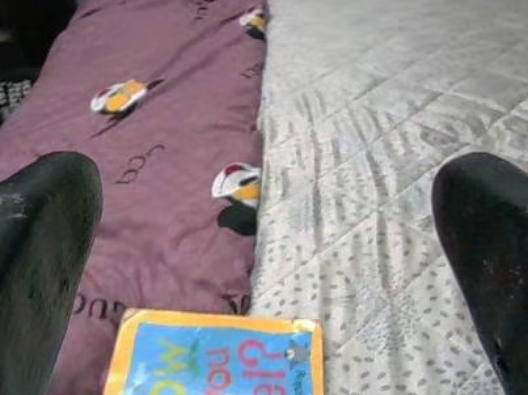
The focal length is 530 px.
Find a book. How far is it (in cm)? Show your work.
Pixel: (206, 390)
Endpoints: (105, 387), (322, 387)
Apparent size = 322 − 105 = 217 px
True size ≈ 17.9 cm
Depth = focal length × true size / apparent size = 530 × 17.9 / 217 = 43.7 cm
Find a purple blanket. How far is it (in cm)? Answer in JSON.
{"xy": [147, 86], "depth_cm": 88.6}
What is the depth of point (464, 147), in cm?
68.0
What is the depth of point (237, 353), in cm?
45.8
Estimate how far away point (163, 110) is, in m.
0.820
